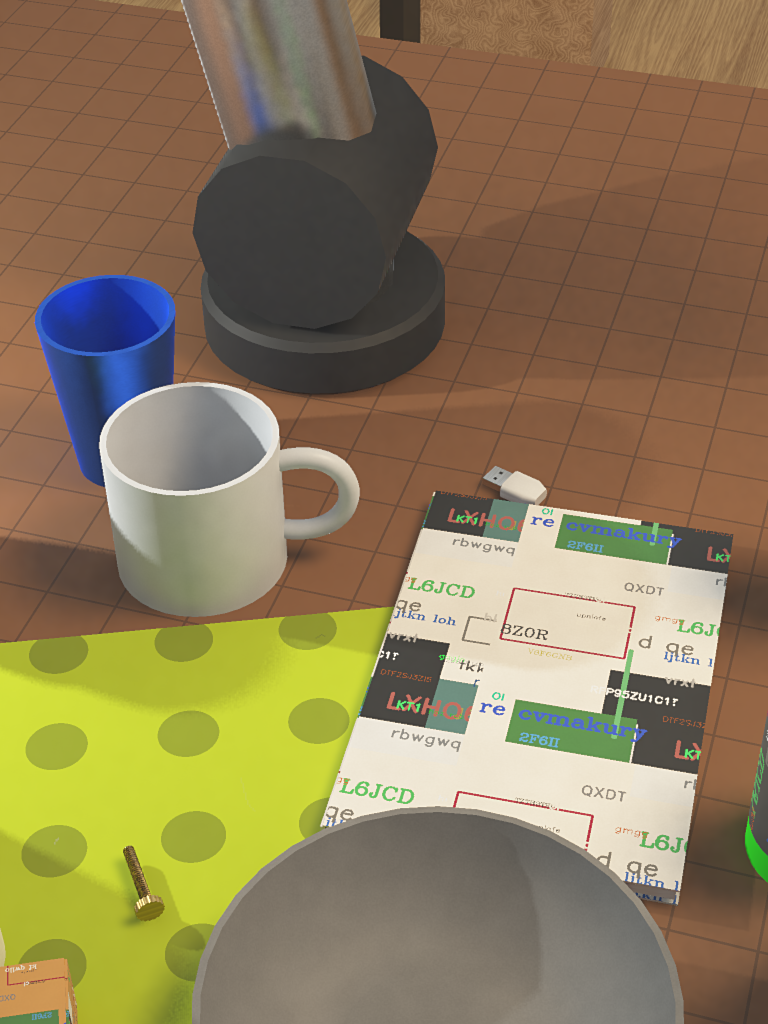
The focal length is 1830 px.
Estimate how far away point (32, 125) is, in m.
1.227
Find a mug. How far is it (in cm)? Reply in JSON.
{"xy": [213, 526], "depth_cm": 83.8}
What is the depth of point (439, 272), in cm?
102.9
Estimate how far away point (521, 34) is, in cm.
262.4
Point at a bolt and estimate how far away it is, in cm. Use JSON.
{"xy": [147, 901], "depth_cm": 73.5}
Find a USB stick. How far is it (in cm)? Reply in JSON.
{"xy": [515, 486], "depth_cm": 92.9}
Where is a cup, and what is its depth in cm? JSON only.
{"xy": [105, 375], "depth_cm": 88.5}
